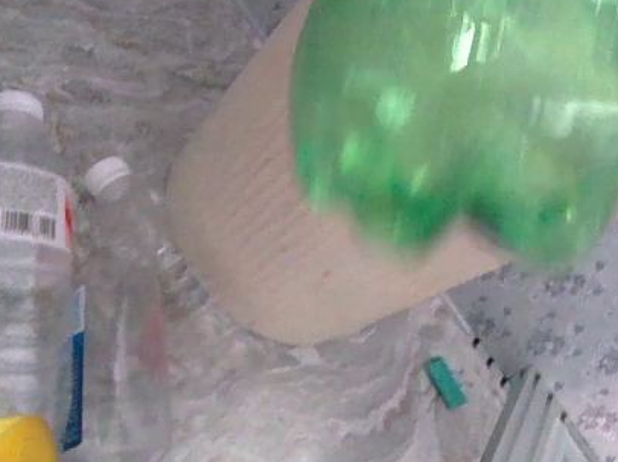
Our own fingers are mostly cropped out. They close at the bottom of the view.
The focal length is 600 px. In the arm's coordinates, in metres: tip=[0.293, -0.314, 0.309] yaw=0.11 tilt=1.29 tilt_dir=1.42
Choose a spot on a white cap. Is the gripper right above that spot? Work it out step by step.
White cap: at (111, 169)
Going straight down, the gripper lands: below the picture
Offset right in the picture ≈ 0.001 m
Offset up in the picture ≈ 0.276 m
Picture right, in the arm's axes = (cos(yaw), sin(yaw)) = (cos(0.11), sin(0.11)) = (0.994, 0.110)
Picture up, in the arm's axes = (-sin(yaw), cos(yaw)) = (-0.110, 0.994)
Move = offset right × picture right + offset up × picture up = 0.001 × (0.994, 0.110) + 0.276 × (-0.110, 0.994) = (-0.029, 0.274) m
New position = tip + move = (0.293, -0.314) + (-0.029, 0.274) = (0.264, -0.040) m
Length of the move = √((-0.029)² + 0.274²) = 0.276 m
Lined up (within 0.02 m)? 0.276 ≥ 0.02, so no
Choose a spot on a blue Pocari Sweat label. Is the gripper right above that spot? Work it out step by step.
Blue Pocari Sweat label: at (75, 421)
Going straight down, the gripper lands: below the picture
Offset right in the picture ≈ 0.031 m
Offset up in the picture ≈ 0.097 m
Picture right, in the arm's axes = (cos(yaw), sin(yaw)) = (cos(0.11), sin(0.11)) = (0.994, 0.110)
Picture up, in the arm's axes = (-sin(yaw), cos(yaw)) = (-0.110, 0.994)
Move = offset right × picture right + offset up × picture up = 0.031 × (0.994, 0.110) + 0.097 × (-0.110, 0.994) = (0.020, 0.100) m
New position = tip + move = (0.293, -0.314) + (0.020, 0.100) = (0.313, -0.214) m
Length of the move = √(0.020² + 0.100²) = 0.102 m
Lined up (within 0.02 m)? 0.102 ≥ 0.02, so no
